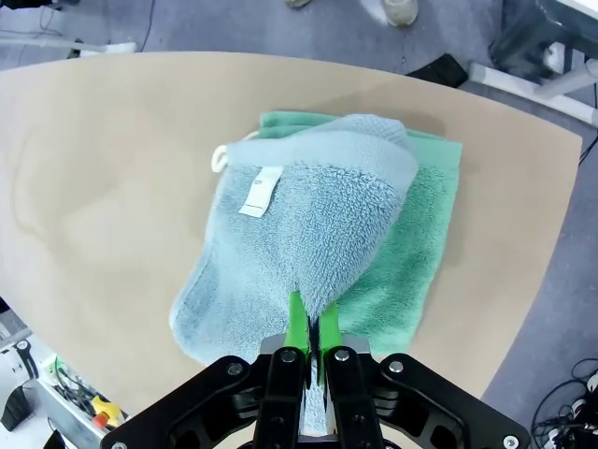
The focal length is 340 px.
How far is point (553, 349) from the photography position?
1024 millimetres

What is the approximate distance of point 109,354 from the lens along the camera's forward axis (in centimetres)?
48.1

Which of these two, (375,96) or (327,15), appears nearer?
(375,96)

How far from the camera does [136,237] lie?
0.39 metres

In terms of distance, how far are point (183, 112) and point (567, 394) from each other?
5.543 ft

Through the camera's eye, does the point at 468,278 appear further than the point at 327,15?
No

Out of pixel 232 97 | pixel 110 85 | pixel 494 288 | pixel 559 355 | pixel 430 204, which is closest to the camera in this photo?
pixel 430 204

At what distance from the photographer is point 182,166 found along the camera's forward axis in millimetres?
337

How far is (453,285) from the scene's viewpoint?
0.27 m

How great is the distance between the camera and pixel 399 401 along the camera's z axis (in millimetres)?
89

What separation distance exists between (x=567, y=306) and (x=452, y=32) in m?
1.08

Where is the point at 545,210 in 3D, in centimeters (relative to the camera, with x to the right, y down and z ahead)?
(20.3, -1.8, 22.9)

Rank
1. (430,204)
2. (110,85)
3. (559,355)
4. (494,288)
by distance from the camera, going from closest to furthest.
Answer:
(430,204) → (494,288) → (110,85) → (559,355)

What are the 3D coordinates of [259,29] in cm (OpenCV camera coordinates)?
(-16.2, -78.9, 114.9)

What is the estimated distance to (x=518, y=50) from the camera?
708 mm

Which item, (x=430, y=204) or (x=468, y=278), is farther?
(x=468, y=278)

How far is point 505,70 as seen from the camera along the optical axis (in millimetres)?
889

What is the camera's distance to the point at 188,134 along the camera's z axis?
32.7cm

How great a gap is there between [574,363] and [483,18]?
1380 mm

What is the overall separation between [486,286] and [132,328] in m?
0.45

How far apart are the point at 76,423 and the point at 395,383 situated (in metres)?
1.26

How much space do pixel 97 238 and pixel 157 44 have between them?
4.346 ft

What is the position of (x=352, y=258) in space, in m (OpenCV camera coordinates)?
(0.022, 0.011, 0.145)
